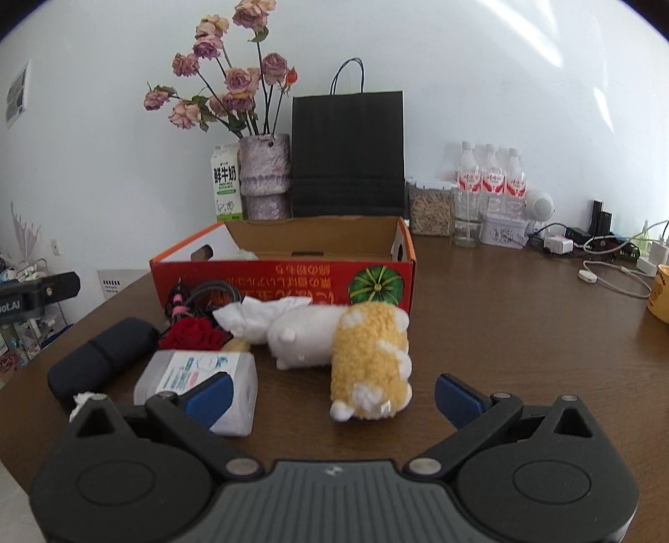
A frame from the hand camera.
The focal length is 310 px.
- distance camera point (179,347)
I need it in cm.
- 24.6 centimeters.
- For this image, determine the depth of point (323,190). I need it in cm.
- 66.2 centimeters.
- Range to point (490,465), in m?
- 0.052 meters.
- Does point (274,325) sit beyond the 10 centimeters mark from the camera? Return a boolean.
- True
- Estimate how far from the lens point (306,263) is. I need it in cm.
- 32.1 centimeters.
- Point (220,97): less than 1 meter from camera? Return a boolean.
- True
